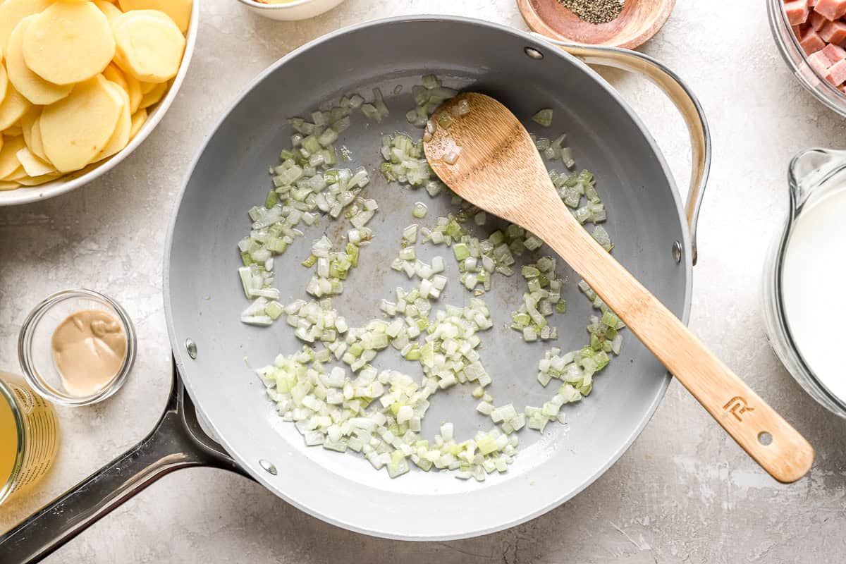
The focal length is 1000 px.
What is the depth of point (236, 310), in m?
0.63
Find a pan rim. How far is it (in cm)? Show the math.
Position in the image: (252, 467)
Endpoints: (333, 522), (515, 31)
Apparent size = sqrt((515 - 333)^2 + (522 - 31)^2) = 524 px
Physical size ≈ 29.7 cm
Distance = focal length * physical size / apparent size = 1000 * 29.7 / 524 = 56.7 cm
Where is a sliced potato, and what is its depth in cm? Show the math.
Position in the image: (80, 124)
Endpoints: (52, 163), (108, 82)
Apparent size = sqrt((108 - 52)^2 + (163 - 82)^2) = 98 px
Physical size ≈ 5.6 cm
Distance = focal length * physical size / apparent size = 1000 * 5.6 / 98 = 57.1 cm
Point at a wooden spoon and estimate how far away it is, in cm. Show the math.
Position in the image: (542, 211)
Endpoints: (437, 110), (803, 475)
Apparent size = sqrt((803 - 437)^2 + (475 - 110)^2) = 517 px
Physical size ≈ 29.8 cm
Distance = focal length * physical size / apparent size = 1000 * 29.8 / 517 = 57.6 cm
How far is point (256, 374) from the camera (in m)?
0.63
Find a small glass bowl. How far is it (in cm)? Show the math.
Position in the image: (43, 348)
Endpoints: (33, 388), (106, 296)
Apparent size = sqrt((106 - 33)^2 + (388 - 296)^2) = 117 px
Physical size ≈ 7.3 cm
Distance = focal length * physical size / apparent size = 1000 * 7.3 / 117 = 62.4 cm
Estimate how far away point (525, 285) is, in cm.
62.7
